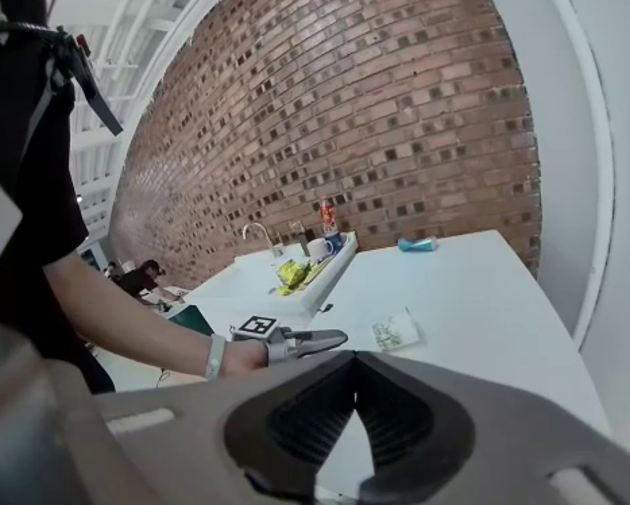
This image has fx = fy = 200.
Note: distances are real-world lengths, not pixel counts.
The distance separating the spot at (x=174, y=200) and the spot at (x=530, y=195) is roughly 248 centimetres.
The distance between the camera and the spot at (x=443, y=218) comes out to 75 centimetres.
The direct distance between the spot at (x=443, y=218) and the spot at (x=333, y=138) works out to 59 centimetres.
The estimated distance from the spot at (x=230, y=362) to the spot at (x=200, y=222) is 167 centimetres.
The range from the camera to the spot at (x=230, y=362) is 28 centimetres.
